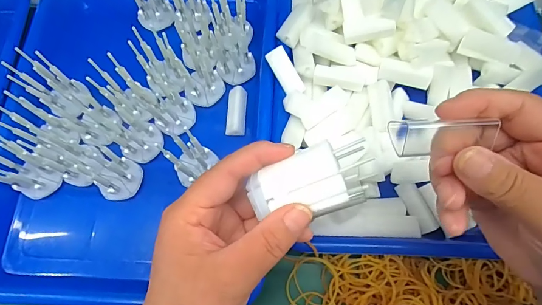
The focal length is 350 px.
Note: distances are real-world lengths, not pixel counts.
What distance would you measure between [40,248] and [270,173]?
0.240 m

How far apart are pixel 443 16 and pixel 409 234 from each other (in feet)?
0.653

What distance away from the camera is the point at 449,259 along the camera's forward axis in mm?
278

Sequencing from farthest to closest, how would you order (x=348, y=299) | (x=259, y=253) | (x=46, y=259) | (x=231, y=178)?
(x=46, y=259) → (x=348, y=299) → (x=231, y=178) → (x=259, y=253)

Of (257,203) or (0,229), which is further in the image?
(0,229)

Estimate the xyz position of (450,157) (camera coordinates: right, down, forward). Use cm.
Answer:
(9.3, 0.3, 18.1)

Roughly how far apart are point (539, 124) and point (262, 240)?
0.153 metres

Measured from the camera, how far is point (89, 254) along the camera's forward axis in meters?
0.308

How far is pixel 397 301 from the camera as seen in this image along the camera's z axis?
0.866 ft

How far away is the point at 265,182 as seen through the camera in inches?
7.95

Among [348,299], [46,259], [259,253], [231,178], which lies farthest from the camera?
[46,259]

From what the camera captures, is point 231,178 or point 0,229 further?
point 0,229

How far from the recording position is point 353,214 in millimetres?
284

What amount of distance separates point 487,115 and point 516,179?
0.035 m

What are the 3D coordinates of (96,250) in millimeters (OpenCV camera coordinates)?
(-154, 87, 310)

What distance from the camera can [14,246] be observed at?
0.309 m

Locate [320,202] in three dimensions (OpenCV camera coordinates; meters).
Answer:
(0.028, 0.028, 0.197)

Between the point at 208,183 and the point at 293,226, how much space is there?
5.5cm

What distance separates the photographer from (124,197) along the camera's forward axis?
0.310 meters

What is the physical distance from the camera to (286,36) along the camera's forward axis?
32.6 centimetres

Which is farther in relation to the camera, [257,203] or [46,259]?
[46,259]

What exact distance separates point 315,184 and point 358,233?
0.349 feet

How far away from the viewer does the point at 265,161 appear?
8.19 inches
